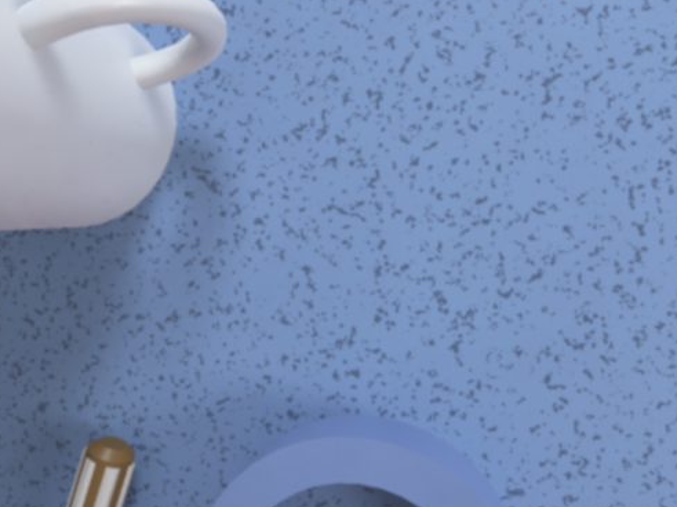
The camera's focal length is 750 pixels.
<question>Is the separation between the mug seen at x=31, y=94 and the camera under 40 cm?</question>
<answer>Yep.</answer>
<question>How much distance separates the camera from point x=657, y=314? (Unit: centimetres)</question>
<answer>About 23.0 cm.</answer>
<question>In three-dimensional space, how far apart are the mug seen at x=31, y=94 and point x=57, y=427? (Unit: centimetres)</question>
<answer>About 14.2 cm.</answer>
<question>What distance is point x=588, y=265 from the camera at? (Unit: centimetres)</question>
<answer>About 23.3 cm.</answer>
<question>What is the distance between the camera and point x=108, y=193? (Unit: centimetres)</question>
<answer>About 23.2 cm.</answer>
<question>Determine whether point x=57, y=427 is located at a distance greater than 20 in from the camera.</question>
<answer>Nope.</answer>
